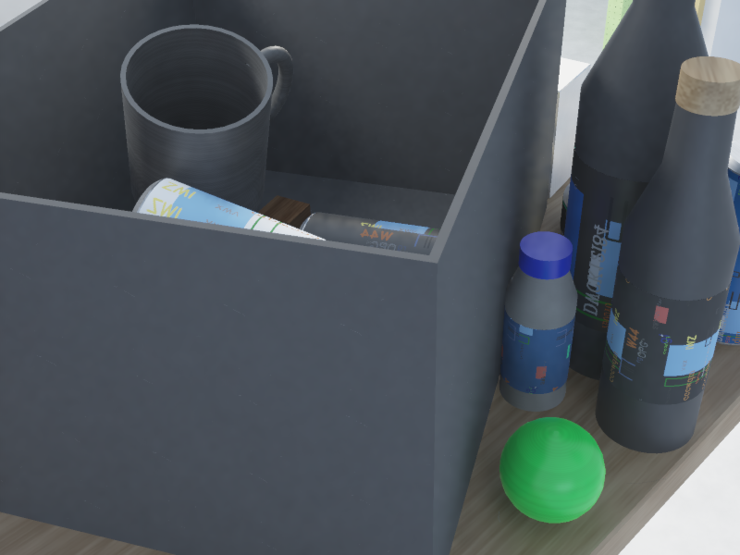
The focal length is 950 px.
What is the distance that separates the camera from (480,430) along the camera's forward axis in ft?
1.857

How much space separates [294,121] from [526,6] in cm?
22.2

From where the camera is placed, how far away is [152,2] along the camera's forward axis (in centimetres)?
70.5

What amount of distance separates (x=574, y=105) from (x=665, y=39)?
283 millimetres

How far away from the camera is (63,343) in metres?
0.439

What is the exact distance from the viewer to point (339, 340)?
38.7 centimetres

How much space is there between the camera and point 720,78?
0.444 m

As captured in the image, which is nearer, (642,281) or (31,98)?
(642,281)

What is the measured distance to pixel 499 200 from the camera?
0.494 meters

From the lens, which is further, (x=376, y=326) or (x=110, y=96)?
(x=110, y=96)

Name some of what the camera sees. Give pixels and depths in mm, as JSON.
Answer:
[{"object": "ball", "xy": [552, 470], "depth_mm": 492}, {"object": "mug", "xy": [202, 97], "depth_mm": 630}, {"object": "bottle", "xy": [538, 324], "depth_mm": 554}]

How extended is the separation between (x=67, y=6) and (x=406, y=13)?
24.9cm

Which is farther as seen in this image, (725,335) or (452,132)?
(452,132)

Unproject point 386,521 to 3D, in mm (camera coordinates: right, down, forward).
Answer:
(8, 114, 446)

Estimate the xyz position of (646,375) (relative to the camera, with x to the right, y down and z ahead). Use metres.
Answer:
(0.155, 0.055, 0.532)

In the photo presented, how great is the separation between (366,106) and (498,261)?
293 mm

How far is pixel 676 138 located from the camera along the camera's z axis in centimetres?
46.7

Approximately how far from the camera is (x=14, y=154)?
22.64 inches
